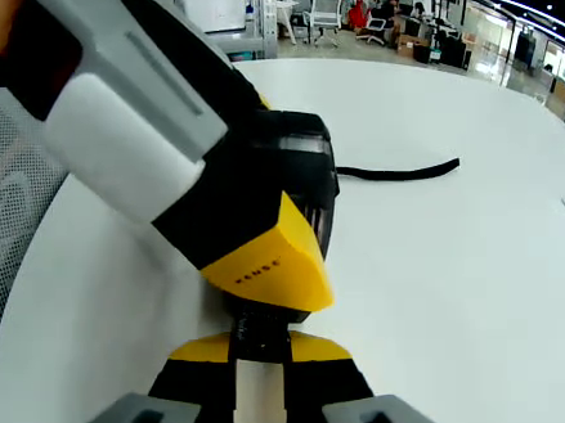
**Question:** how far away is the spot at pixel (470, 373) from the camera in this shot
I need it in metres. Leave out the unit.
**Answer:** 0.110

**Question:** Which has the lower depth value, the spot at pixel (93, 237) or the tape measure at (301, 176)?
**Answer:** tape measure at (301, 176)

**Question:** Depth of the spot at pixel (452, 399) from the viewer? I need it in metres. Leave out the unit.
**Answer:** 0.101

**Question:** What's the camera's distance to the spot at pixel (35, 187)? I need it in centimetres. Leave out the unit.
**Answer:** 19.3

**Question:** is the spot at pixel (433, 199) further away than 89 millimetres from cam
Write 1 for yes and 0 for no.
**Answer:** 1

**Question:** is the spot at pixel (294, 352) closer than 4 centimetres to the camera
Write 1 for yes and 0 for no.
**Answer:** 0

